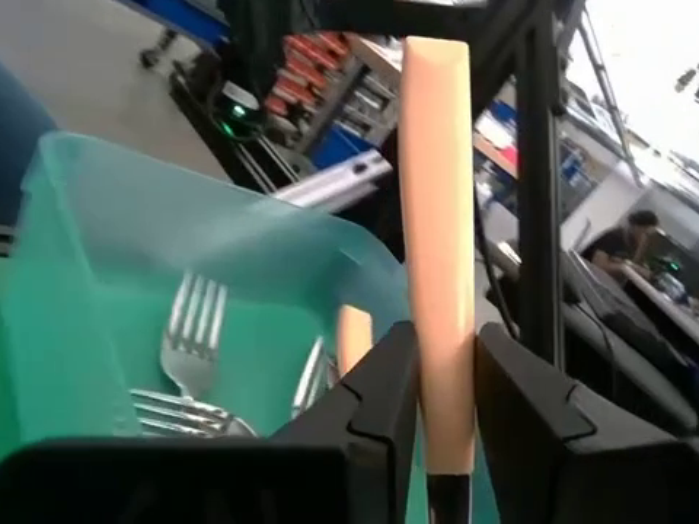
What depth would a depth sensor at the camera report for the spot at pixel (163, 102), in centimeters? Around 252.8 centimeters
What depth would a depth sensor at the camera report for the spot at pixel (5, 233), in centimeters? Around 24.0 centimeters
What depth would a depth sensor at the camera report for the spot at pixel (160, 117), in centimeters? Around 238.8 centimeters
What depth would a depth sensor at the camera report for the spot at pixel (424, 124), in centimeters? Around 8.8 centimeters
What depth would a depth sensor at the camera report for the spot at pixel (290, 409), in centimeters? Around 24.8 centimeters
